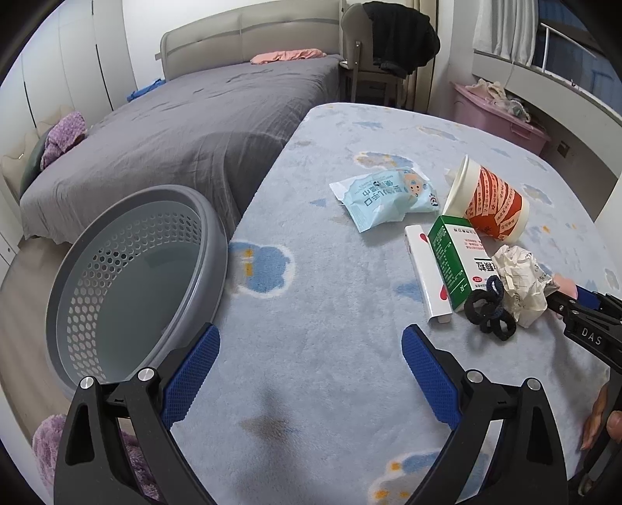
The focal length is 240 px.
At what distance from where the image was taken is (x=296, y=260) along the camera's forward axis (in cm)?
19.6

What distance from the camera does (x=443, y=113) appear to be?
1.31m

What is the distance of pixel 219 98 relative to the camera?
0.46m

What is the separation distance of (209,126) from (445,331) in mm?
430

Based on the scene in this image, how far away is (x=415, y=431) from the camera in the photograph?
110 millimetres

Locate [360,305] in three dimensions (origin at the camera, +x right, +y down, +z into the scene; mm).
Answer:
(35, 33, 168)

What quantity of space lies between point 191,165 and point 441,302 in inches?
14.44

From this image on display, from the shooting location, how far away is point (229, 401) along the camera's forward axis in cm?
12.7

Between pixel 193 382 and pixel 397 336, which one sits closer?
pixel 193 382

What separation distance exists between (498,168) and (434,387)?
0.43 meters

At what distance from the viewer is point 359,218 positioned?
0.661 ft

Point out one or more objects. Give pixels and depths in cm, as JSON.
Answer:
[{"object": "tipped red-striped paper cup", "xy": [493, 206], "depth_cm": 16.2}, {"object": "counter", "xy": [330, 349], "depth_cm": 14.9}, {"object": "pale blue wrapper", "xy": [385, 198], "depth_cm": 19.9}, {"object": "slim white box", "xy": [425, 272], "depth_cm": 16.7}, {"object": "green-and-white carton", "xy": [456, 260], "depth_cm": 15.8}]

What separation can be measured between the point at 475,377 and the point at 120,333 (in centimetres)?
41.5

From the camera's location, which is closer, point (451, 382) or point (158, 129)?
point (451, 382)

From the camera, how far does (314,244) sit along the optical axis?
0.673ft

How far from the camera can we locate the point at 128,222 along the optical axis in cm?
25.7

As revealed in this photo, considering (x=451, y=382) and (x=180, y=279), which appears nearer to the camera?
(x=451, y=382)

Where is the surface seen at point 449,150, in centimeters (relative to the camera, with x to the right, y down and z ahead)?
(23.7, -19.0, 32.9)
